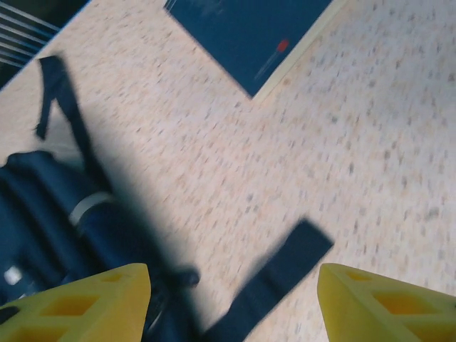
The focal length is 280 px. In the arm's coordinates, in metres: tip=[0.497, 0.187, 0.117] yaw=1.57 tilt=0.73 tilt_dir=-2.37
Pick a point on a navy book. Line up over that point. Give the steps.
Navy book: pixel (246, 32)
Spot straight below the gripper: (315, 233)
Error right in the image ≈ -0.042 m
Error up in the image ≈ 0.139 m
Image right, in the arm's axes = (cos(yaw), sin(yaw)) = (cos(1.57), sin(1.57)) = (0.001, 1.000)
Image up, in the arm's axes = (-sin(yaw), cos(yaw)) = (-1.000, 0.001)
Move = error right × image right + error up × image up = -0.042 × (0.001, 1.000) + 0.139 × (-1.000, 0.001) = (-0.139, -0.042) m
Goal = tip + move = (0.497, 0.187) + (-0.139, -0.042) = (0.358, 0.145) m
Distance to move = √((-0.139)² + (-0.042)²) = 0.145 m
Lined up to begin with (within 0.02 m)? 0.145 ≥ 0.02, so no
